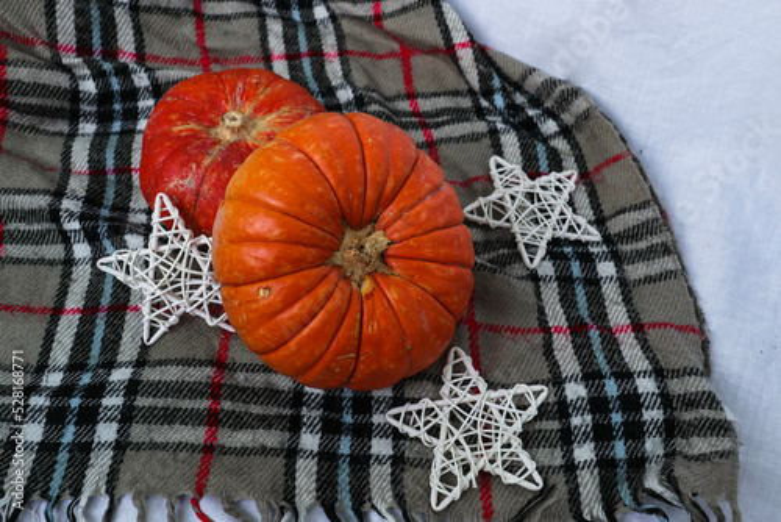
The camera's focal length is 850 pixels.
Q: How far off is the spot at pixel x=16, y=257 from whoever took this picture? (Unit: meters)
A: 0.628
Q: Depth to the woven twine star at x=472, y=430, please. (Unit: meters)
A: 0.564
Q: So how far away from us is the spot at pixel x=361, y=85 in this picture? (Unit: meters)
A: 0.723
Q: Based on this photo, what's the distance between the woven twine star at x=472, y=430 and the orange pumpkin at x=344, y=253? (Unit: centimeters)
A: 14.9
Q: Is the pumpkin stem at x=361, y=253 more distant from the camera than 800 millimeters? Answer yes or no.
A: No
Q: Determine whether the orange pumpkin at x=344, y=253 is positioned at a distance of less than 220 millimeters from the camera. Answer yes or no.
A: No
